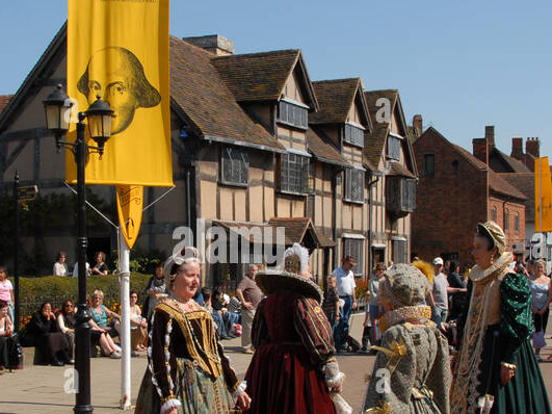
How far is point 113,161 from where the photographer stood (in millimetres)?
10945

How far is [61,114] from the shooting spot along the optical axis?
1121 centimetres

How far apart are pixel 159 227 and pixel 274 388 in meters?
19.8

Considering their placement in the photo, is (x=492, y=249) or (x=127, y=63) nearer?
(x=492, y=249)

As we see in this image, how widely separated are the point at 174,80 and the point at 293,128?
5733mm

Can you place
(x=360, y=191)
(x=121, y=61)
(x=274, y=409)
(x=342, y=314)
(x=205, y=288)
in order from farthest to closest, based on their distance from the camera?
(x=360, y=191) > (x=205, y=288) > (x=342, y=314) > (x=121, y=61) > (x=274, y=409)

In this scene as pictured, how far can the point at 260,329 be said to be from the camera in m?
6.99

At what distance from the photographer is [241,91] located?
3145cm

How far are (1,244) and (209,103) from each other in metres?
7.26

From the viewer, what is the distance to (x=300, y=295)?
6.70 meters

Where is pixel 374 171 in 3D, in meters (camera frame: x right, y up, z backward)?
(3.84, 1.37, -38.61)

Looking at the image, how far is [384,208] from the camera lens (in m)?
40.6

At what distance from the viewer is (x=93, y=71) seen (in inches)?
429

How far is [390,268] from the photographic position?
496cm

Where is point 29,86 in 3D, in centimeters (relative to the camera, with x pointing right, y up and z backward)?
(-689, 334, -2728)

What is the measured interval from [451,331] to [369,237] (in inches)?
1170

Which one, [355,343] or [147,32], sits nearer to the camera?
[147,32]

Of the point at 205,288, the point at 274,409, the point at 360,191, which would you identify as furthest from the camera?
the point at 360,191

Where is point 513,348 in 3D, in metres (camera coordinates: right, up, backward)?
(1.68, -1.01, -6.95)

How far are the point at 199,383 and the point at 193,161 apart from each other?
20579mm

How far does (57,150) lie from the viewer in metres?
27.0

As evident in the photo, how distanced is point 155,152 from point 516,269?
5.16m

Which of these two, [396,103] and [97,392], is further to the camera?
[396,103]
